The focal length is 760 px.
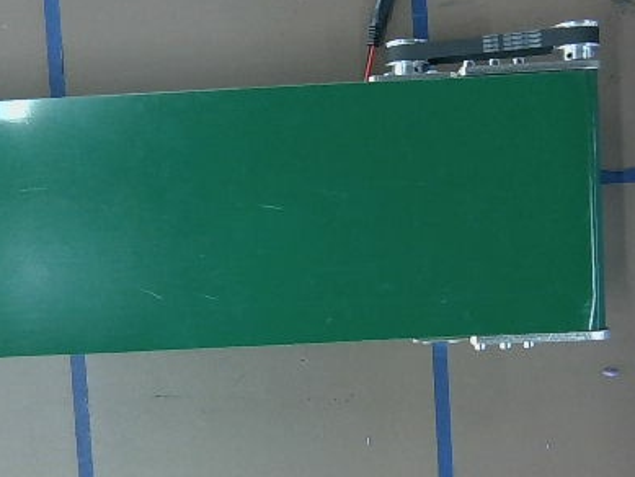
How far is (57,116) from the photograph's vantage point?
439mm

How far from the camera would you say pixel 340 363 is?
20.02 inches

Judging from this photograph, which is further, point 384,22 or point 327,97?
point 384,22

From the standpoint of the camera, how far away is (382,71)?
49.7 centimetres

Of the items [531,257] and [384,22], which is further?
[384,22]

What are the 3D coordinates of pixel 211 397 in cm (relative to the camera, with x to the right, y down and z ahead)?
(-7.2, 10.8, 51.2)

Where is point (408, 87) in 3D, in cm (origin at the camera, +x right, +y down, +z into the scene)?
(5.2, -8.6, 43.1)

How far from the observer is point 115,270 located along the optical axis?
443 millimetres

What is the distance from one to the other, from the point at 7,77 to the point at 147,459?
0.896 feet

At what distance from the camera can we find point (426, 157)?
0.434 metres

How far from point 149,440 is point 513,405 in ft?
0.813

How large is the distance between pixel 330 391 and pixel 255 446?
6.4 cm

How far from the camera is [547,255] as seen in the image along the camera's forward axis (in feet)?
1.431

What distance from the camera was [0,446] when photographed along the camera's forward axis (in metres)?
0.518

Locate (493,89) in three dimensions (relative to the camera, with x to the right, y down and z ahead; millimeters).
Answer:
(101, -85, 429)

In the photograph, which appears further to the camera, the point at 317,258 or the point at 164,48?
the point at 164,48

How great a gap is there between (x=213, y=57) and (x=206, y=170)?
0.331ft

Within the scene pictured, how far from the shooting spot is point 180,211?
44.0cm

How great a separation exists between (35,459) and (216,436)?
12.5 centimetres

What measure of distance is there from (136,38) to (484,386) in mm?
328

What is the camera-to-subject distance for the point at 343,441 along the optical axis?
1.678ft
